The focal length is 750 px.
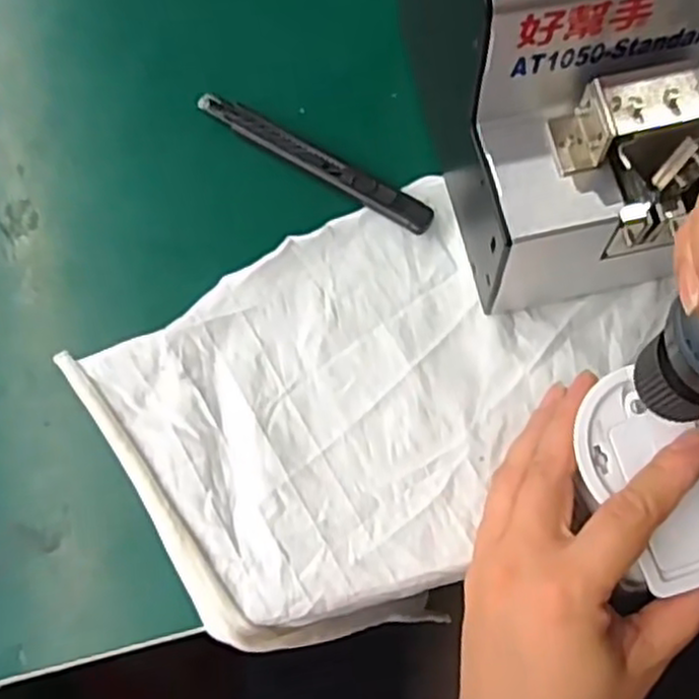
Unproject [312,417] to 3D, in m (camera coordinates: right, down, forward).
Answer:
(-0.017, 0.033, 0.355)

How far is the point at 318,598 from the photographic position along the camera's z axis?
0.33 m

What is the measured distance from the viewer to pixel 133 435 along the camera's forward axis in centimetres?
35.4

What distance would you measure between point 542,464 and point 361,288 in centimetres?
13.1

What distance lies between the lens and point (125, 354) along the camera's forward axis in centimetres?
36.6

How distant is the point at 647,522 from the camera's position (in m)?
0.27

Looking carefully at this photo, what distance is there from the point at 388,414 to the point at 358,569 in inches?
2.85

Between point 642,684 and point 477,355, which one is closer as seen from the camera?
point 642,684

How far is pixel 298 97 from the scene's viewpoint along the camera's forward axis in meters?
0.77

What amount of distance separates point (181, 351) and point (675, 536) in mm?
234

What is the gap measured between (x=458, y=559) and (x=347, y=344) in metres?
0.11

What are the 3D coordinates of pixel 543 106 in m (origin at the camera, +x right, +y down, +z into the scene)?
(0.082, -0.102, 0.317)

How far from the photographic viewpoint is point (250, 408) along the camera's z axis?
356 millimetres

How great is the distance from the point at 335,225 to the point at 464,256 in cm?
6.7

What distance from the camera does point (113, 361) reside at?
1.197 ft

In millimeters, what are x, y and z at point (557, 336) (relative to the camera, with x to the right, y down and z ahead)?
(100, -6, 356)

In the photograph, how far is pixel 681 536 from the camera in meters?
0.28

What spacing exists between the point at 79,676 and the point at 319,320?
666 mm

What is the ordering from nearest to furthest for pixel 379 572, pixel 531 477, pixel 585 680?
pixel 585 680 < pixel 531 477 < pixel 379 572

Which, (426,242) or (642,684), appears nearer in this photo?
(642,684)

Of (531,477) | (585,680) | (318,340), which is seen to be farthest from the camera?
(318,340)

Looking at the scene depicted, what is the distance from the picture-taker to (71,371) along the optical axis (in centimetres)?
36.3
